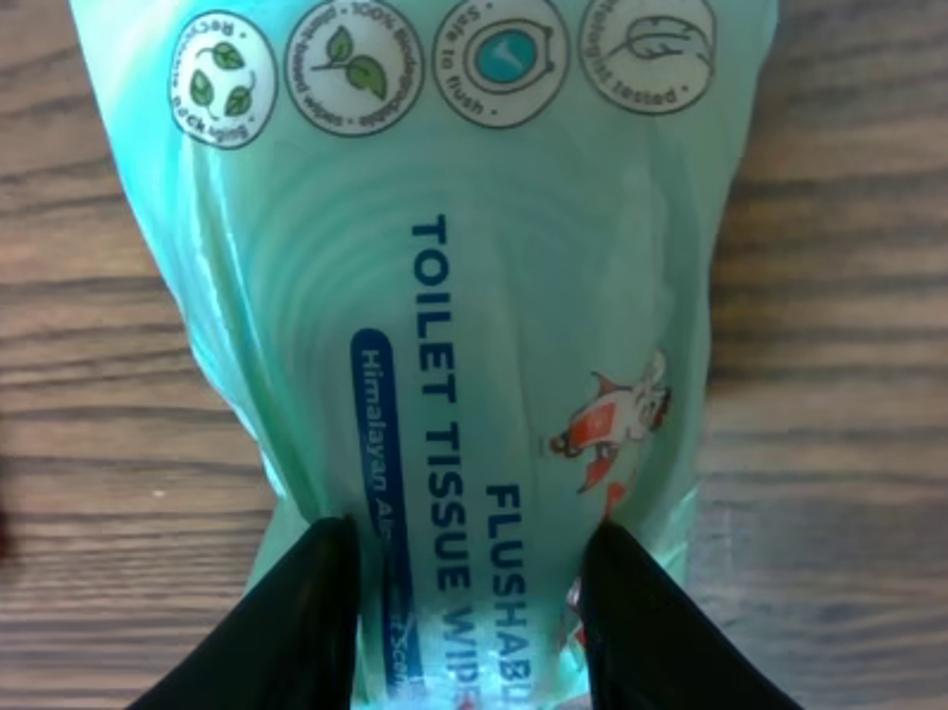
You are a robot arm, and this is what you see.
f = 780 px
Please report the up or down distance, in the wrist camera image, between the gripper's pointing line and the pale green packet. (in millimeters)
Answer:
Jog 60 mm up.
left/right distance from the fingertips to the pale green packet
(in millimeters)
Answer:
Just about 5 mm left.
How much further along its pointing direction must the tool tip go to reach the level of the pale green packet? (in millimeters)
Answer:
Around 13 mm forward.
